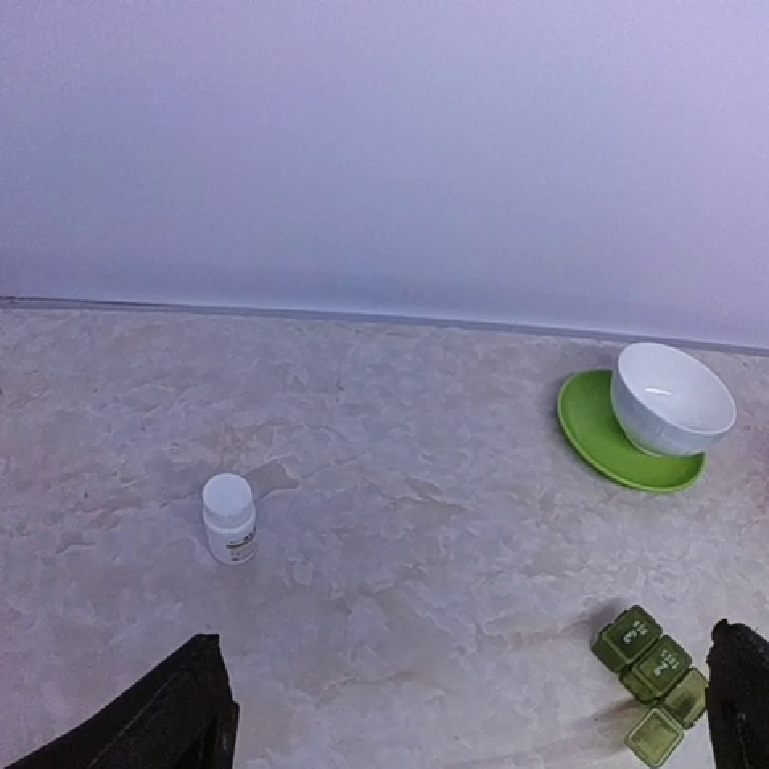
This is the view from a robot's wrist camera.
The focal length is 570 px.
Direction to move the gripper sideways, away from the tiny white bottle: right.
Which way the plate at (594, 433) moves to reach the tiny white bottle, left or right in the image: left.
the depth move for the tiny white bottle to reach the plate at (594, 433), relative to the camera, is farther
